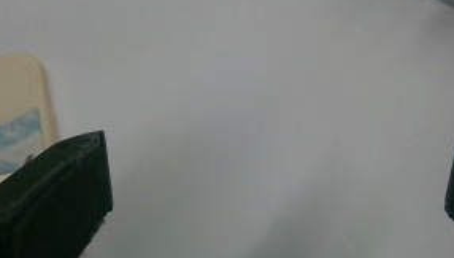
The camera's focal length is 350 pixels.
* **the spot at x=311, y=257 range from camera (m):** 0.169
* **the spot at x=346, y=103 z-depth (m):** 0.226
* **straight-line distance the spot at x=346, y=103 to the spot at x=188, y=252 (m):** 0.138
* **straight-line distance the spot at x=421, y=236 to the spot at x=373, y=158 (m):** 0.049
* **range to the spot at x=421, y=236 (m):** 0.176
* **sensor-to-spot at x=311, y=51 distance (m):** 0.253
* **depth to the spot at x=373, y=158 (m):** 0.202
